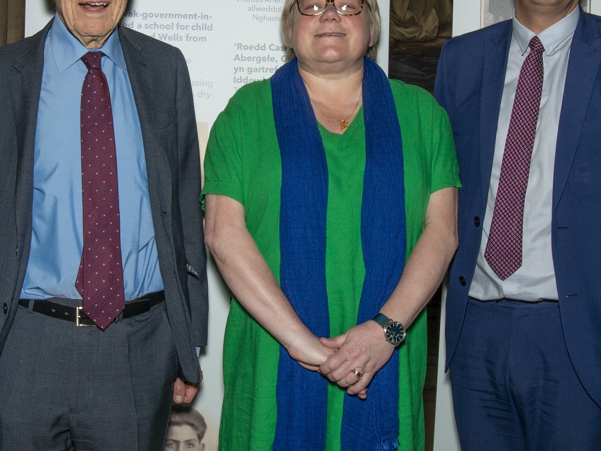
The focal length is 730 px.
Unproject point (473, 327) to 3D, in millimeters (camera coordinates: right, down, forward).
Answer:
(505, 299, 2285)

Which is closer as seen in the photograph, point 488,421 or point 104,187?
point 104,187

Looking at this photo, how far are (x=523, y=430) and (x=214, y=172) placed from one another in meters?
1.19

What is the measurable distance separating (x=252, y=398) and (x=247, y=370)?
0.25 ft

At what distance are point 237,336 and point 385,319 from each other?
432 mm

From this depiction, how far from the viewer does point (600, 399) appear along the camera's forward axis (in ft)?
7.14

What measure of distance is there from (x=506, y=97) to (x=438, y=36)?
144 inches

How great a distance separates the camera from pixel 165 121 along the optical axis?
200 cm

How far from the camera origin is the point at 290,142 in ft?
6.59

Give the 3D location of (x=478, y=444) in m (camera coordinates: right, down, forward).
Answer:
(0.52, 0.65, 2.31)

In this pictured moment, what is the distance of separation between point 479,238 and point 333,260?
0.50m

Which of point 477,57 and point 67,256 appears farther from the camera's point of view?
point 477,57

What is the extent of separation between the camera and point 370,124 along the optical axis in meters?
2.05

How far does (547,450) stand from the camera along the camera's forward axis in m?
2.23

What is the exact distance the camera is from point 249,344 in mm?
2062

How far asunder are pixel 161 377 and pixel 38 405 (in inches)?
12.9

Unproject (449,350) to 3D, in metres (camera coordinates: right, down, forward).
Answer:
(0.45, 0.38, 2.36)

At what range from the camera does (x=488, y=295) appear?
89.0 inches

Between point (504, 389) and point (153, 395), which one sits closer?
point (153, 395)

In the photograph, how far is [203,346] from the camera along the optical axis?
211cm

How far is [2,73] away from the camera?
1839mm
